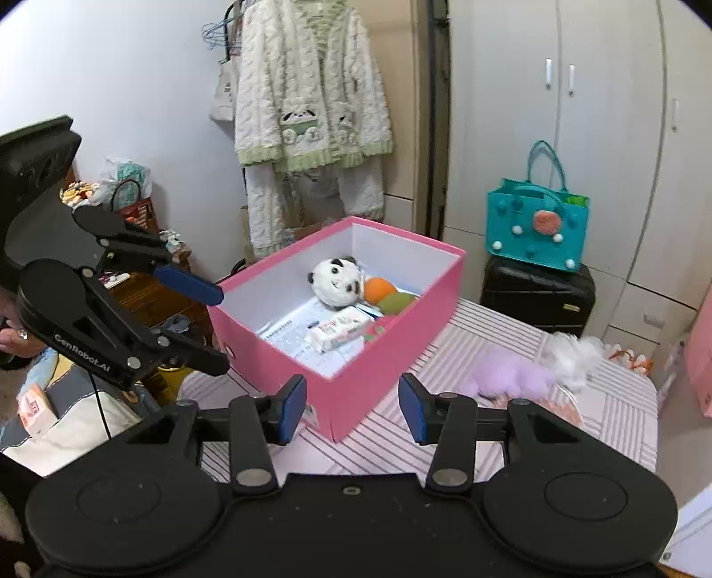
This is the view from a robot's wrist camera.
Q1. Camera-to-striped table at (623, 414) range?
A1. 0.317 m

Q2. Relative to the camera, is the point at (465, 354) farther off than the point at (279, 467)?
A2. yes

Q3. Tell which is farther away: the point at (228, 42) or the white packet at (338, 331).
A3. the point at (228, 42)

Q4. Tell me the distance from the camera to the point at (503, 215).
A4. 0.837 m

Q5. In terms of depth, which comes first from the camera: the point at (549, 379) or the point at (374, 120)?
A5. the point at (549, 379)

